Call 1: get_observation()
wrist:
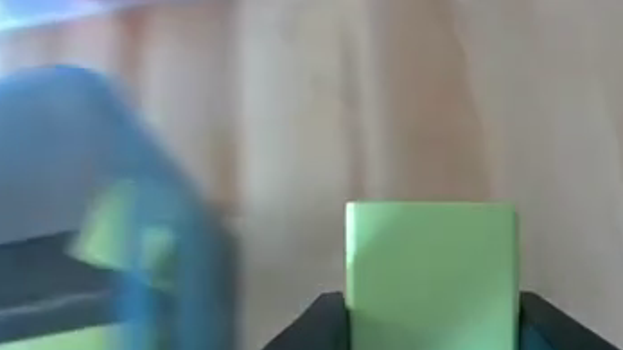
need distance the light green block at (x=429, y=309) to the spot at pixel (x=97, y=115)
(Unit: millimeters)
122 mm.
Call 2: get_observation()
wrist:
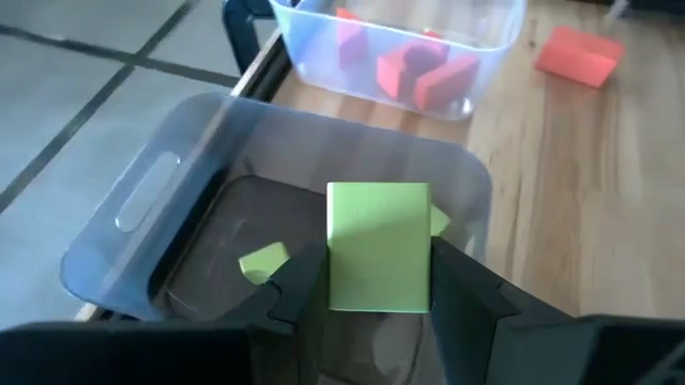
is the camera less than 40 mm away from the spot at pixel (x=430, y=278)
No.
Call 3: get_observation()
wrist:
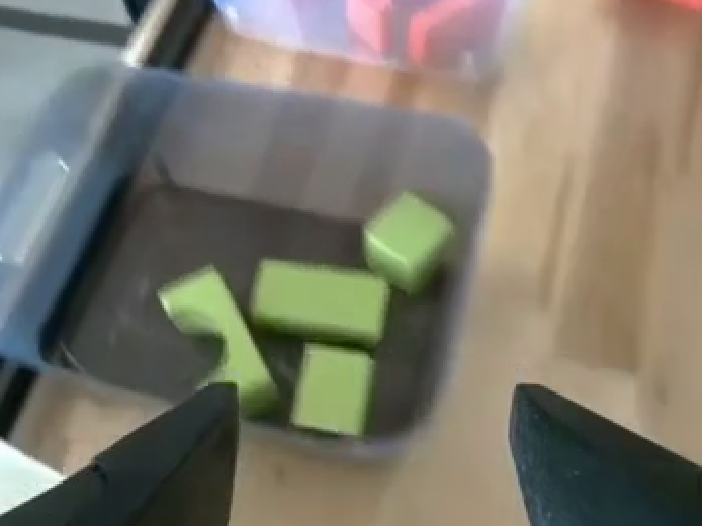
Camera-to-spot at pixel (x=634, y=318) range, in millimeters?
315 mm.
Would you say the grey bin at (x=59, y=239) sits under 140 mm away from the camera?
No.
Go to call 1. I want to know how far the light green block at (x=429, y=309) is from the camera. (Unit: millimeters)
95 mm.
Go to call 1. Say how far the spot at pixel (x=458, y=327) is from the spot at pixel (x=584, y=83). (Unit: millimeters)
145 mm.
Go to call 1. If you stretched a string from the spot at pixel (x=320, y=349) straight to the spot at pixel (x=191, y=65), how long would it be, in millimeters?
205 mm.
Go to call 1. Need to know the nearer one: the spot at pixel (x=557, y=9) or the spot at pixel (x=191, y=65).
The spot at pixel (x=557, y=9).
